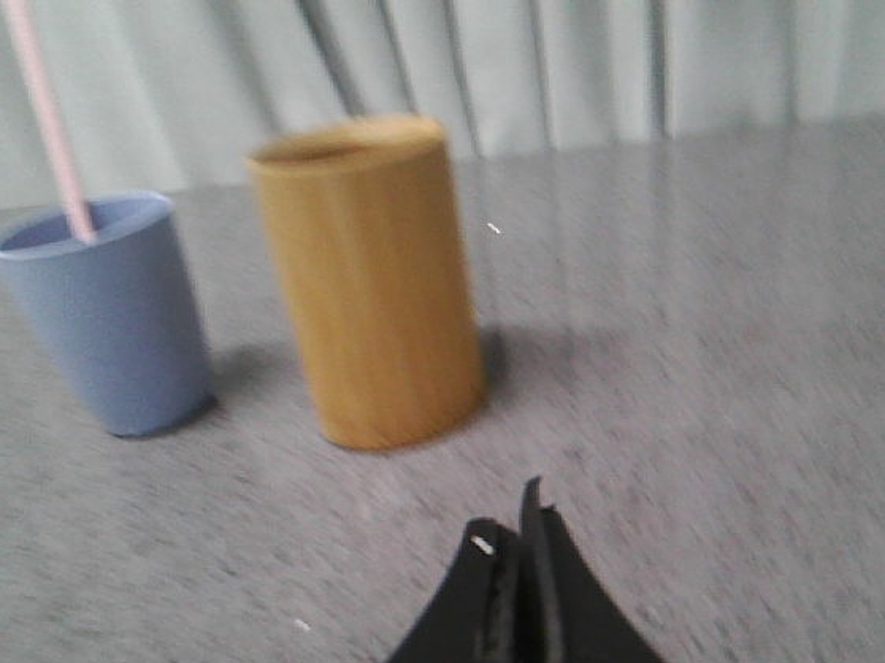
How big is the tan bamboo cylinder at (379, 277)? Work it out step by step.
Real span ≈ 14.5 cm
Edge pixels: (340, 125), (422, 439)
Apparent span = √((422 − 340)² + (439 − 125)²) = 325 px
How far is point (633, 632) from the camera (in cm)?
8.1
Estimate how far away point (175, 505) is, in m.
0.334
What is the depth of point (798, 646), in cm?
22.8
